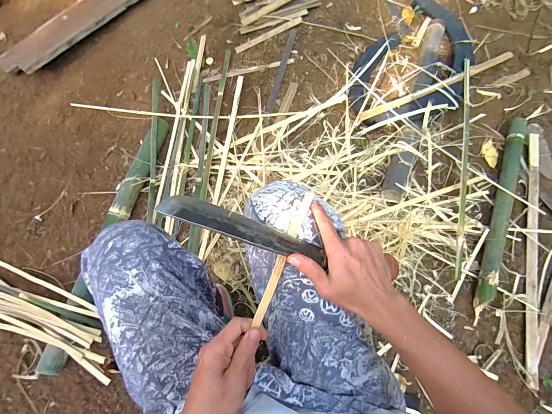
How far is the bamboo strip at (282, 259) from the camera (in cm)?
39.4
